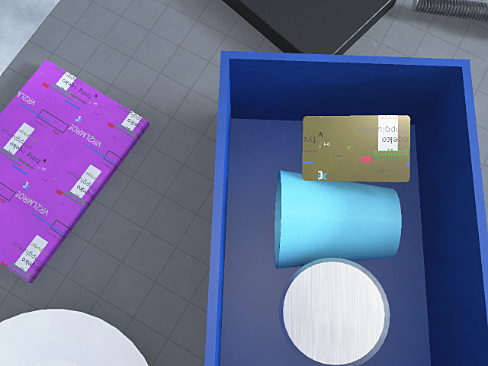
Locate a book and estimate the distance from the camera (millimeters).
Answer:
(56, 162), 506 millimeters

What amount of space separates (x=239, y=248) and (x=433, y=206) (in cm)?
18.0

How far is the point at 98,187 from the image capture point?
500mm

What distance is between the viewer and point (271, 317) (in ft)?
1.551

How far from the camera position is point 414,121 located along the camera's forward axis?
522 millimetres

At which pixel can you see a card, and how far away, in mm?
(356, 148), 427 mm

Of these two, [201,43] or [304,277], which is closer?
[304,277]

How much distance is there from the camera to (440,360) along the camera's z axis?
0.441 meters

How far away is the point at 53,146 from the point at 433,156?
0.360 m

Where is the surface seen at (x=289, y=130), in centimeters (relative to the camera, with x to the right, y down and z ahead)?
(4.6, -5.3, 52.7)

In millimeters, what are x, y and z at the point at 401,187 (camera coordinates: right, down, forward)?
(154, 4, 510)

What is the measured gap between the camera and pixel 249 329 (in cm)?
47.0

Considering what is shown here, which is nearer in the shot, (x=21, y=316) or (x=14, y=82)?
(x=21, y=316)

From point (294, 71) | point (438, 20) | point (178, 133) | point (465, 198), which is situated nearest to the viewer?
point (465, 198)

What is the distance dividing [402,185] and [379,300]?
0.501 feet

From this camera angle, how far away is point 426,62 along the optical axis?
0.419 metres

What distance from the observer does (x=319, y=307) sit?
404 millimetres

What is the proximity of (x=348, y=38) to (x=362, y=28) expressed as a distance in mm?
22

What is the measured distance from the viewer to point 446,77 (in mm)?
435
